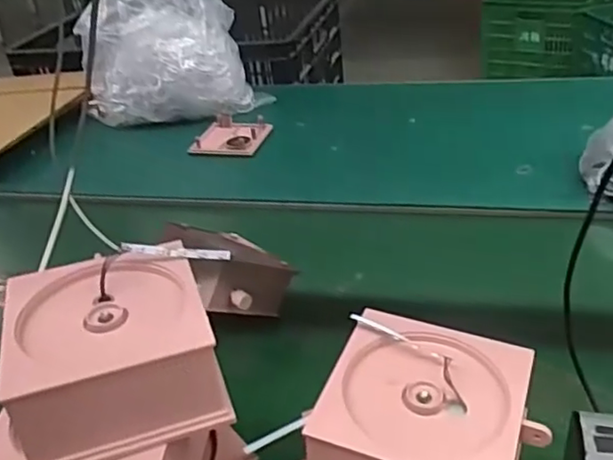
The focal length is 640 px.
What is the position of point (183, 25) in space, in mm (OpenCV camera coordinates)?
(-206, -343, 1068)

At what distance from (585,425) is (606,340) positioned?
40.8 centimetres

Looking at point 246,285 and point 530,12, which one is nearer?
point 246,285

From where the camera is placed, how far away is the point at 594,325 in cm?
71.7

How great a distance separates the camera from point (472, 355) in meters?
0.369

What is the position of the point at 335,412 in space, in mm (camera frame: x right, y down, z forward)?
(16, 97, 343)

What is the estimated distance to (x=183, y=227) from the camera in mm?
655

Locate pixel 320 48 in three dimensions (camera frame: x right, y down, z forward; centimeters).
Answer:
(3.1, -39.2, 137.9)

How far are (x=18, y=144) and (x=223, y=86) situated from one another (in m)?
0.346

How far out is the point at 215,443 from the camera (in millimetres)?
409

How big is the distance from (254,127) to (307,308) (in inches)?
16.88

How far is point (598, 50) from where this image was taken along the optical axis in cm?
218.2

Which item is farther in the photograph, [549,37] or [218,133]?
[549,37]

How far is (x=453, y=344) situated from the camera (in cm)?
37.4

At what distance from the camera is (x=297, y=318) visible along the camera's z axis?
0.669 m

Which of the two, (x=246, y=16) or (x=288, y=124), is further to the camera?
(x=246, y=16)

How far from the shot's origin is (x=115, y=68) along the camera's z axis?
110.3 cm

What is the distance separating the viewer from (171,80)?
1055mm

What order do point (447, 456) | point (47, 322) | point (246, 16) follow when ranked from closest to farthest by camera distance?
point (447, 456) → point (47, 322) → point (246, 16)

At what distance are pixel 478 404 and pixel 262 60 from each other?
952 mm

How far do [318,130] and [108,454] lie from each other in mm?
740

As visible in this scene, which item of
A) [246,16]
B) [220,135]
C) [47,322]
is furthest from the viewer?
[246,16]

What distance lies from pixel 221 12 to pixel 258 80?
0.139 m
